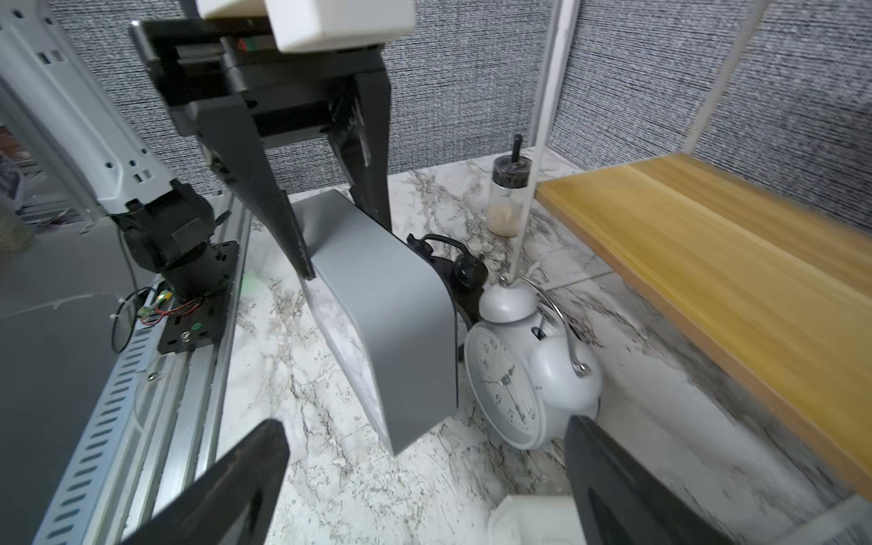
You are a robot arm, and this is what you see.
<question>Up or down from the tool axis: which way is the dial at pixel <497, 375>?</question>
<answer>down</answer>
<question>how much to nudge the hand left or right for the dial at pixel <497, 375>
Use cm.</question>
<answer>right: 6.2cm</answer>
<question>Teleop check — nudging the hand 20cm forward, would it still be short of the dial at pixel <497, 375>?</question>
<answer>no</answer>
